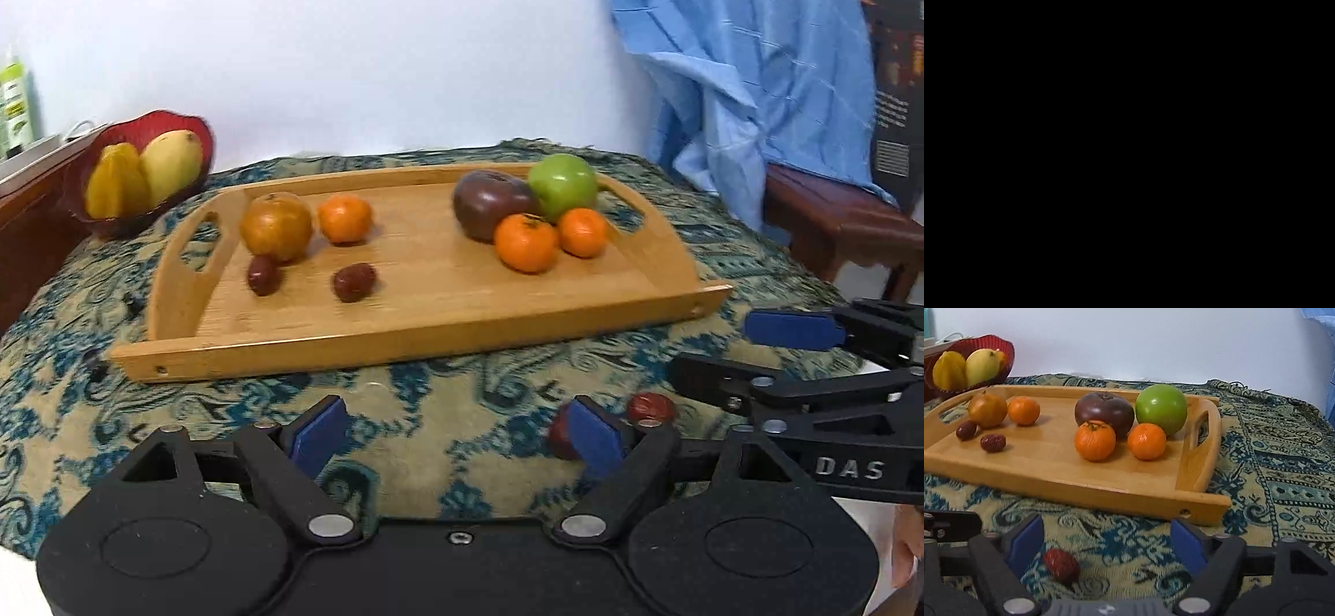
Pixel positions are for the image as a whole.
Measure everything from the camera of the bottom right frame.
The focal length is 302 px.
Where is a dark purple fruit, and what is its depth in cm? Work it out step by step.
Pixel: (1103, 408)
Edges: (1076, 402), (1133, 422)
Size in pixels = sqrt((1133 - 1076)**2 + (422 - 402)**2) = 60 px
Real size ~ 6.6 cm
Depth = focal length * real size / size in pixels = 302 * 6.6 / 60 = 33.2 cm
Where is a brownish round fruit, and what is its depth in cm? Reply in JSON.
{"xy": [987, 409], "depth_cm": 35.6}
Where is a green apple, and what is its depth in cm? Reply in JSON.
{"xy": [1160, 408], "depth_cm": 30.6}
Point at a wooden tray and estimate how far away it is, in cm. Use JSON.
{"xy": [1136, 488], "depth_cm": 21.8}
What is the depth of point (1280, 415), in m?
0.439
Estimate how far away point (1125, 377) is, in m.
0.744
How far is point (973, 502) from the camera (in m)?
0.251
